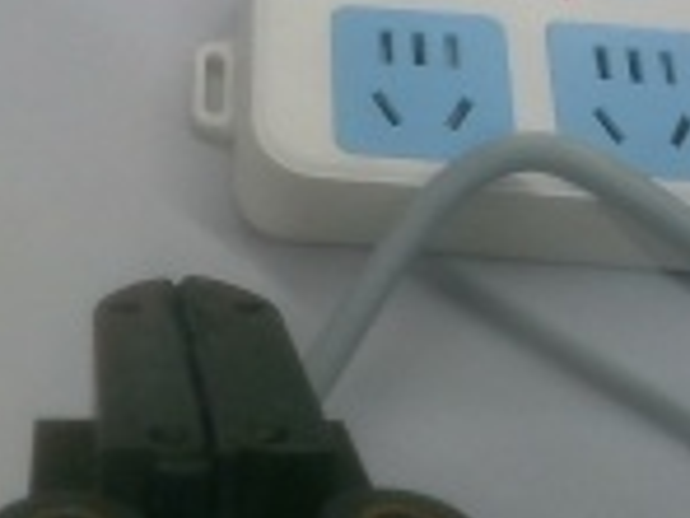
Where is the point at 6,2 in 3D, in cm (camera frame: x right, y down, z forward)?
(-7.7, -6.0, 22.5)

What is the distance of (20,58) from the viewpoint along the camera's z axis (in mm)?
220

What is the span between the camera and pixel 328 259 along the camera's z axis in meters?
0.217

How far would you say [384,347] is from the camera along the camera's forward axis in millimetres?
211

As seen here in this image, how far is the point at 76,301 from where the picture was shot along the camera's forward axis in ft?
0.653

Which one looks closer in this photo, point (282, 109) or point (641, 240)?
point (282, 109)

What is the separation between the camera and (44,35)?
22.4cm

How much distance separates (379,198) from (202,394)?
0.368 feet

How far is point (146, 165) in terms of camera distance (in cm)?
21.6

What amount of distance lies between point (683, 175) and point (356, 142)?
60mm

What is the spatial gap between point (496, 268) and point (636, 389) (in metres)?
0.036

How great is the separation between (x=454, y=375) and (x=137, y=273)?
0.066m

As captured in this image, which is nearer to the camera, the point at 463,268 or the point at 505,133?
the point at 505,133

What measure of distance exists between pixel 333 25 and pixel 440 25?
21 mm

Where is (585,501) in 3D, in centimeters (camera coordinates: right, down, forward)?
(4.4, 4.6, 20.9)

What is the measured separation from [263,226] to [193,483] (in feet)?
0.434

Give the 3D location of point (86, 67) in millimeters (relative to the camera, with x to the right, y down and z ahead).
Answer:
(-58, -43, 223)

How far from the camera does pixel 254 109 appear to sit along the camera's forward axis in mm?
194

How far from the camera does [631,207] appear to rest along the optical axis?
0.188 metres

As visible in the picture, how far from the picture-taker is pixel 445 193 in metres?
0.189
